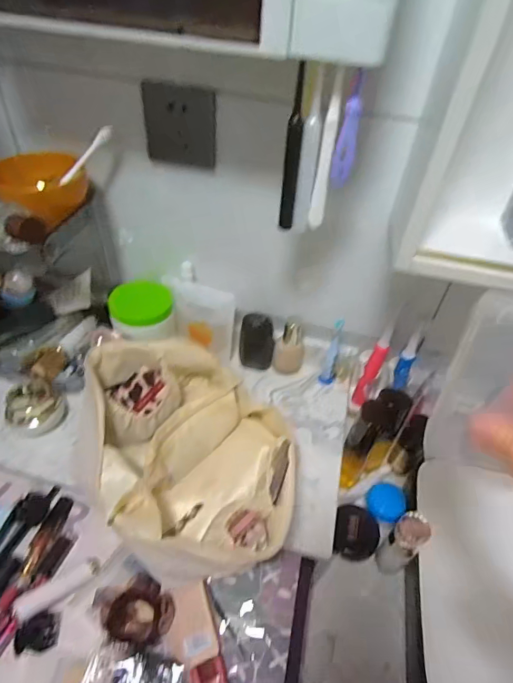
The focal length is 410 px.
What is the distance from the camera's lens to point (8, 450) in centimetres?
54.7

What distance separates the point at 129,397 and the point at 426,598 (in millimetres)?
440

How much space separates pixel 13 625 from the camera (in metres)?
0.419

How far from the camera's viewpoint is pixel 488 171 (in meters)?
0.428

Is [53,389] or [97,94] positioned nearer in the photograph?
[97,94]

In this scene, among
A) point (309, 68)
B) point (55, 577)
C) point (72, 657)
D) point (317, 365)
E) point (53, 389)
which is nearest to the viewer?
point (309, 68)

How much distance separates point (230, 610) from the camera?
460 millimetres

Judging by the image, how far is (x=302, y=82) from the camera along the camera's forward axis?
0.359 meters

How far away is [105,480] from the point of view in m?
0.469

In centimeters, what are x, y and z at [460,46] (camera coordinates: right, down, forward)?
(18.8, -27.2, 38.1)

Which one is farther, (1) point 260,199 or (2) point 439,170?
(1) point 260,199

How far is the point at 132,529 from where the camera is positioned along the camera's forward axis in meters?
0.448

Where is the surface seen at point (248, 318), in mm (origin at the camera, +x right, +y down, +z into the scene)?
(-11, -34, 605)

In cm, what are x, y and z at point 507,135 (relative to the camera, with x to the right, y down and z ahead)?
(24.7, -20.3, 40.7)

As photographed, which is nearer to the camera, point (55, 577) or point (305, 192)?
point (305, 192)

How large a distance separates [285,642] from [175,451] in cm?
24.0

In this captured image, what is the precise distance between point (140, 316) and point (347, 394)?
0.351 metres

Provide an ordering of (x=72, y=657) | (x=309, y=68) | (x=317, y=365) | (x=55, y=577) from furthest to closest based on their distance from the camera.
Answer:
(x=317, y=365) > (x=55, y=577) > (x=72, y=657) > (x=309, y=68)

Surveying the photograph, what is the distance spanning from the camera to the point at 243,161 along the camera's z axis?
0.493 metres

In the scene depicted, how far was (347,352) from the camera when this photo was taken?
2.085 ft

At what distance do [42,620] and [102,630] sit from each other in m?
0.063

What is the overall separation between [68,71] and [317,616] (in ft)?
2.372

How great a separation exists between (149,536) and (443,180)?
0.491 m
